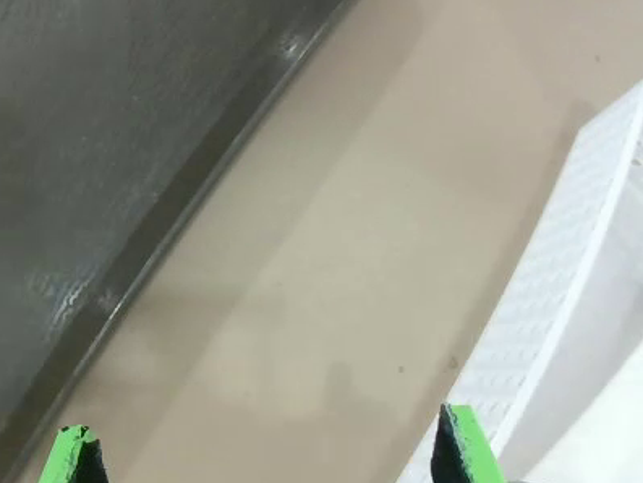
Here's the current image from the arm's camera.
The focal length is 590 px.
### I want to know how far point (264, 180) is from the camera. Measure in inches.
10.2

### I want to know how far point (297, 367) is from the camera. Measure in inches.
9.8

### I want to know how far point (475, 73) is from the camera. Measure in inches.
11.7

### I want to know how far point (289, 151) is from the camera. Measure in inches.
10.4

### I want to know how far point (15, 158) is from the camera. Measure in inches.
9.1

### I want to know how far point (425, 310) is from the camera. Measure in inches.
10.6

